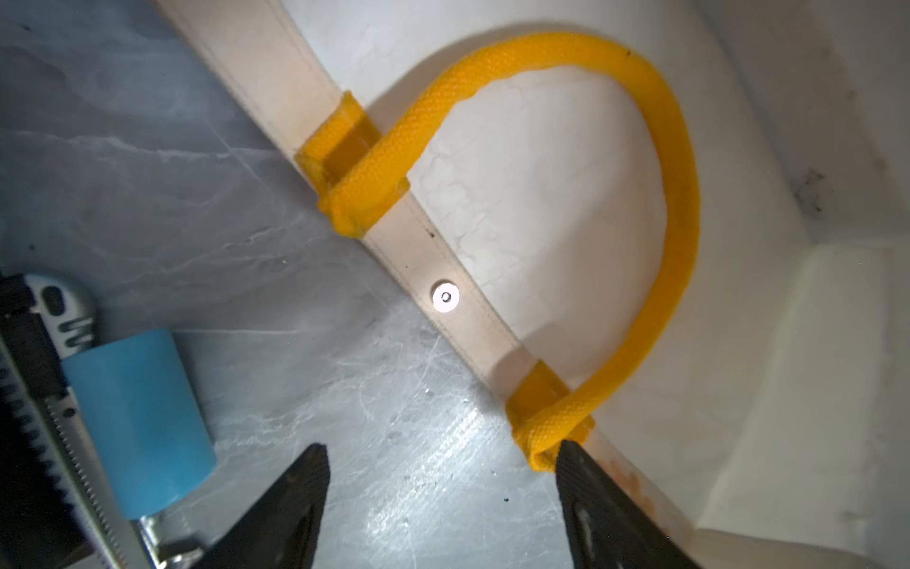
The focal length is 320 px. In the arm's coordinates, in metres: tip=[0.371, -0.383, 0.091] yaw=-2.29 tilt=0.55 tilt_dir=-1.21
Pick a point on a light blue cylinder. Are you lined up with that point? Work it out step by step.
Light blue cylinder: at (128, 376)
Where the gripper would land: (408, 385)
Error right in the image ≈ -0.103 m
Error up in the image ≈ 0.019 m
Image right, in the arm's axes = (cos(yaw), sin(yaw)) = (cos(-2.29), sin(-2.29)) = (-0.659, -0.752)
Image up, in the arm's axes = (-sin(yaw), cos(yaw)) = (0.752, -0.659)
Move = error right × image right + error up × image up = -0.103 × (-0.659, -0.752) + 0.019 × (0.752, -0.659) = (0.082, 0.065) m
Goal = tip + move = (0.371, -0.383) + (0.082, 0.065) = (0.453, -0.318) m
Length of the move = √(0.082² + 0.065²) = 0.105 m
Lined up (within 0.02 m)? 0.105 ≥ 0.02, so no
